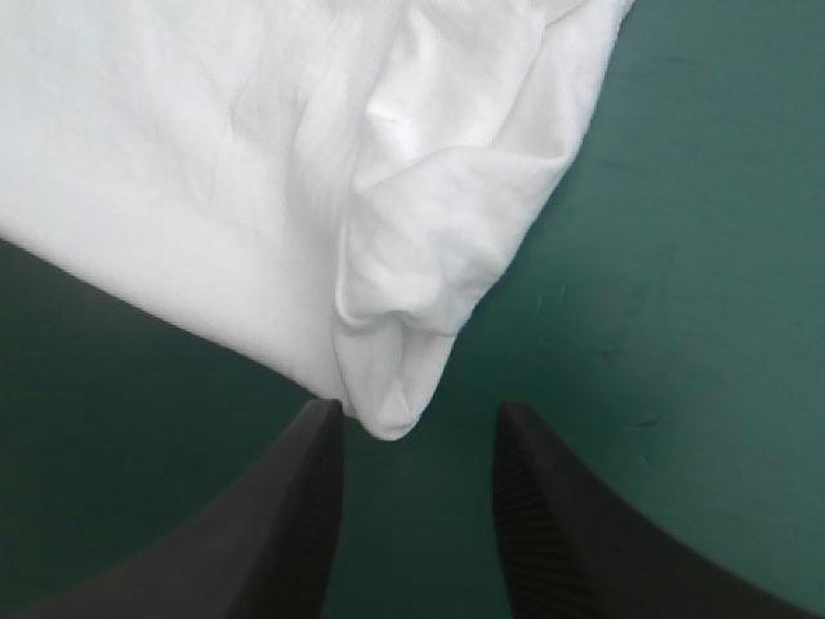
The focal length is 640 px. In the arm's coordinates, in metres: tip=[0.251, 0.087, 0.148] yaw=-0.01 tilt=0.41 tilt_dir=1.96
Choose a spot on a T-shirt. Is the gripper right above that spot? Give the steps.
T-shirt: pixel (195, 168)
Spot straight below the gripper: (452, 391)
Gap right in the image ≈ -0.082 m
Gap up in the image ≈ 0.066 m
Image right, in the arm's axes = (cos(yaw), sin(yaw)) = (cos(-0.01), sin(-0.01)) = (1.000, -0.010)
Image up, in the arm's axes = (-sin(yaw), cos(yaw)) = (0.010, 1.000)
Move = gap right * image right + gap up * image up = -0.082 * (1.000, -0.010) + 0.066 * (0.010, 1.000) = (-0.081, 0.067) m
New position = tip + move = (0.251, 0.087) + (-0.081, 0.067) = (0.170, 0.154) m
Length of the move = sqrt((-0.081)^2 + 0.067^2) = 0.105 m
Lined up (within 0.02 m)? 0.105 >= 0.02, so no
